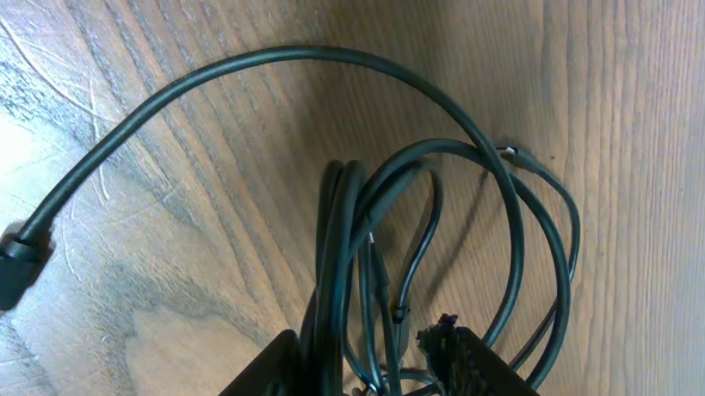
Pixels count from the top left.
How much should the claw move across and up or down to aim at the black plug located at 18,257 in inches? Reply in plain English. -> That's 4.5 inches left and 0.2 inches up.
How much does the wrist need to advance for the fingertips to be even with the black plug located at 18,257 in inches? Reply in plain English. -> About 1.4 inches along the axis.
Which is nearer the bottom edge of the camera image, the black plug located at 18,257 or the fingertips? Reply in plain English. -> The fingertips are nearer the bottom of the camera image than the black plug located at 18,257.
